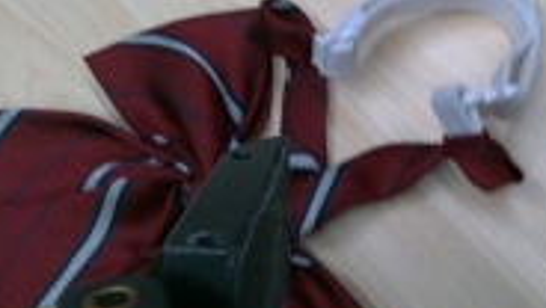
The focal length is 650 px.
### distance from camera to the surface at (40, 152)?
20.1 cm

### Measure the straight-line distance from the surface at (84, 279) to the surface at (34, 152).
4.2 cm

### Estimate the true distance between the surface at (497, 102) and the surface at (132, 87).
10.6 cm

